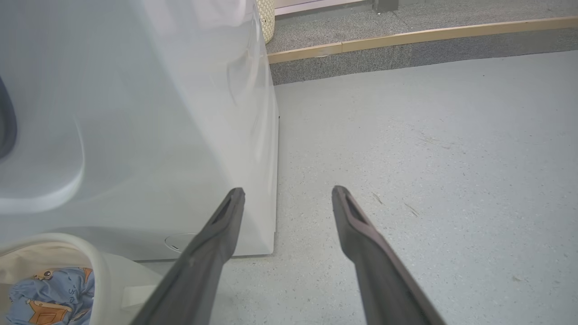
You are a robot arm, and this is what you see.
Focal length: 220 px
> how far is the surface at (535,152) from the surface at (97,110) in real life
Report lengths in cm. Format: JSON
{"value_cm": 80.6}
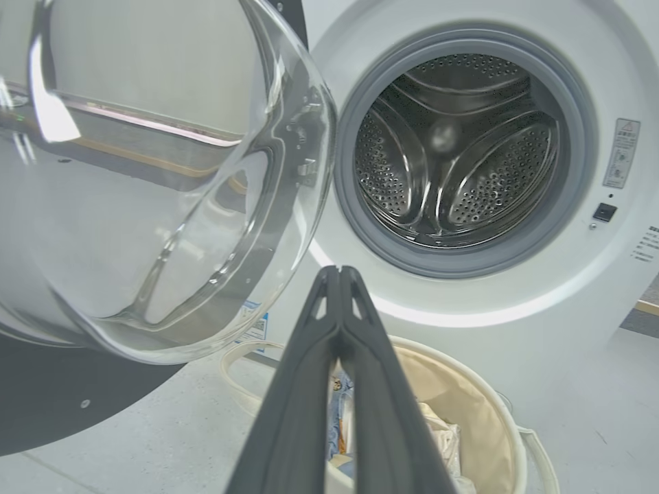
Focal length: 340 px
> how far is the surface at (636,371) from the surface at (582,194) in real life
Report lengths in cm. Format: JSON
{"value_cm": 84.6}
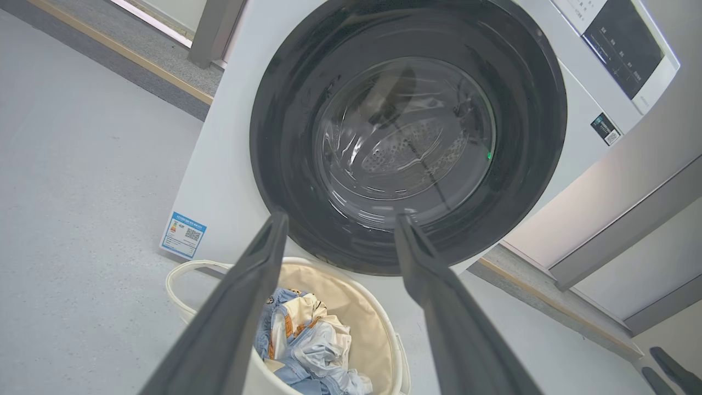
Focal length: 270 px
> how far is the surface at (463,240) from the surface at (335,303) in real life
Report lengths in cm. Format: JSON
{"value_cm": 30.2}
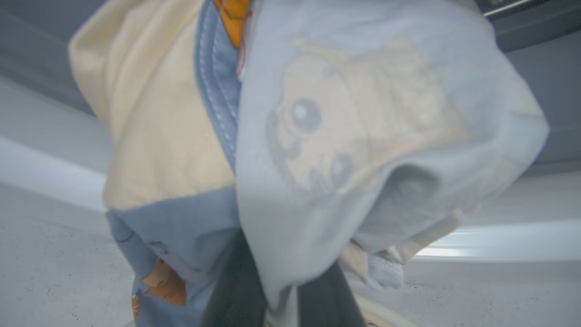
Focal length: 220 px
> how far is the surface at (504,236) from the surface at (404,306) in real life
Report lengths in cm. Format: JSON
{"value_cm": 33.3}
